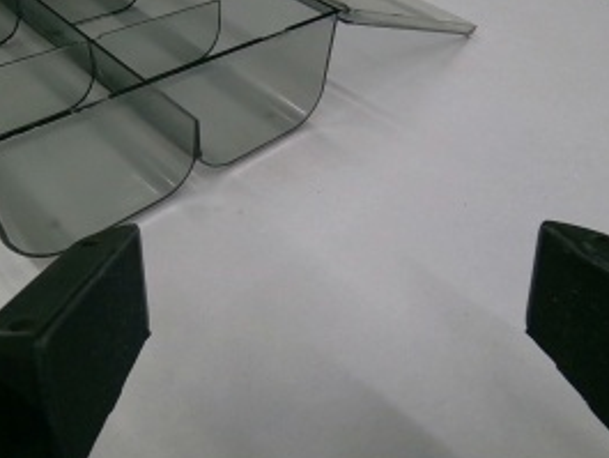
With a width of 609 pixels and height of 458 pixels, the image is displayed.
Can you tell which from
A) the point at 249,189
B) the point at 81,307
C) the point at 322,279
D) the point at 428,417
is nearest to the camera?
the point at 81,307

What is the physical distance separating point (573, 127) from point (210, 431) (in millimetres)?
196

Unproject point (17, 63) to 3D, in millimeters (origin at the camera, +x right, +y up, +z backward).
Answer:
(-117, 68, -199)

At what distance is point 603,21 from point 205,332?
0.31 m

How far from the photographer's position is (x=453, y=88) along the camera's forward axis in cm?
22.9

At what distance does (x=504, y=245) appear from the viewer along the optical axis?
167 millimetres

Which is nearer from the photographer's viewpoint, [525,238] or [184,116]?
[184,116]

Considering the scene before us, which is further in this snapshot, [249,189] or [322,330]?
[249,189]

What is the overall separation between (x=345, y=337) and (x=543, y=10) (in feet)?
0.89

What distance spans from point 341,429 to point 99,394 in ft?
0.21

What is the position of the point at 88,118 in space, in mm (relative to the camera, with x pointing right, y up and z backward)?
(-52, 27, -118)

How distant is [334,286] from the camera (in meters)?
0.15

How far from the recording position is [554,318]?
89 mm

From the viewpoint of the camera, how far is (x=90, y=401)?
6.9 centimetres

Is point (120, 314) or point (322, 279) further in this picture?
point (322, 279)

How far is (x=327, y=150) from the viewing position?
18.8 cm

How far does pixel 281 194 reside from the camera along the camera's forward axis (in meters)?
0.17

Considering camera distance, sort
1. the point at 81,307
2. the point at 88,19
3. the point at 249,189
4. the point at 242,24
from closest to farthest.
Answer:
1. the point at 81,307
2. the point at 249,189
3. the point at 242,24
4. the point at 88,19

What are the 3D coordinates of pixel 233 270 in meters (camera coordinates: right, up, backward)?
(-0.021, -0.012, -0.146)

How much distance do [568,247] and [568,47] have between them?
237mm

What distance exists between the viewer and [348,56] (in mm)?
238

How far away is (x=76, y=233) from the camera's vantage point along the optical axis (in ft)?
0.46

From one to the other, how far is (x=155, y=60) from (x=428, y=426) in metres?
0.17
